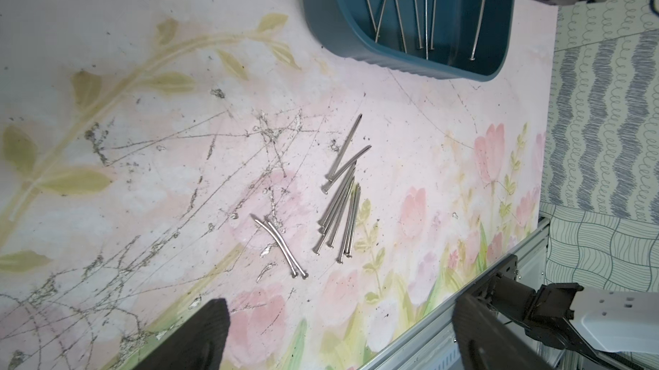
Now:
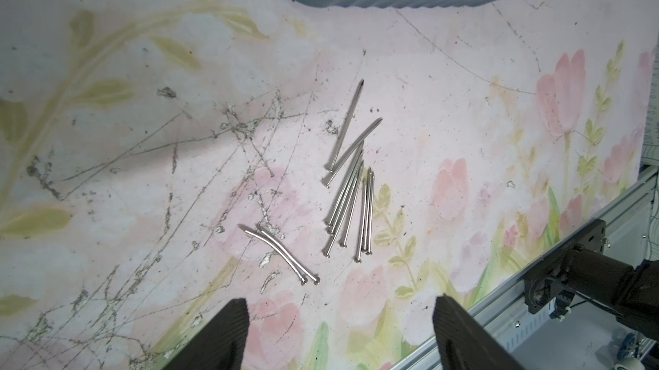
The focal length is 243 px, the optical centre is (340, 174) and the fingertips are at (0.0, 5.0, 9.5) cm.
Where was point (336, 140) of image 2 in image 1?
[336, 156]
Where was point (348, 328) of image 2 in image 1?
[323, 327]
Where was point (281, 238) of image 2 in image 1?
[282, 232]
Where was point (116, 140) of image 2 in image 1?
[169, 122]
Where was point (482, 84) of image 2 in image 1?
[440, 134]
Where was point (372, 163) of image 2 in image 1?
[360, 180]
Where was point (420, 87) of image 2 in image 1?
[399, 128]
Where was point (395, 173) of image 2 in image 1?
[375, 191]
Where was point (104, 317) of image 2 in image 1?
[110, 287]
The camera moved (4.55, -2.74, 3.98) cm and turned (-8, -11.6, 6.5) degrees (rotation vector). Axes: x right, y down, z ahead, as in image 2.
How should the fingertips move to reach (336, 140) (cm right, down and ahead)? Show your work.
Match in image 1: (336, 156)
Lens distortion: small
Corrected for the turn = (336, 156) rotated by (8, 11.6, -6.5) degrees = (382, 118)
Shift in x = 382 − 336 = 46 px
Pixels from centre = 382 − 340 = 42 px
Depth = (focal length × move right − pixels from centre × move ahead) ÷ shift = (243 × 4.55 − 42 × 3.98) ÷ 46 = (1105.65 − 167.16) ÷ 46 = 938.49 ÷ 46 = 20.4 cm
Right of the camera ≈ -0.4 cm
Down from the camera ≈ -2.7 cm
From the fingertips = (right, down, depth) − fingertips = (-0.4, -2.7, 20.4) − (0.0, 5.0, 9.5) = (-0.4, -7.7, 10.9) cm
Between the fingers? no
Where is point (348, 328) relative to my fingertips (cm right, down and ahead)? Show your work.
Match in image 1: (323, 327)
Lens distortion: small
Corrected for the turn = (323, 327) rotated by (8, 11.6, -6.5) degrees = (386, 283)
Shift in y = 283 − 328 = -45 px
Pixels from centre = 283 − 174 = 109 px
Depth = (focal length × move down − pixels from centre × move ahead) ÷ shift = (243 × (-2.74) − 109 × 3.98) ÷ (-45) = (-665.82 − 433.82) ÷ (-45) = -1099.64 ÷ (-45) = 24.4 cm
Right of the camera ≈ 0.7 cm
Down from the camera ≈ 14.4 cm
From the fingertips = (right, down, depth) − fingertips = (0.7, 14.4, 24.4) − (0.0, 5.0, 9.5) = (0.7, 9.4, 14.9) cm
Between the fingers? no
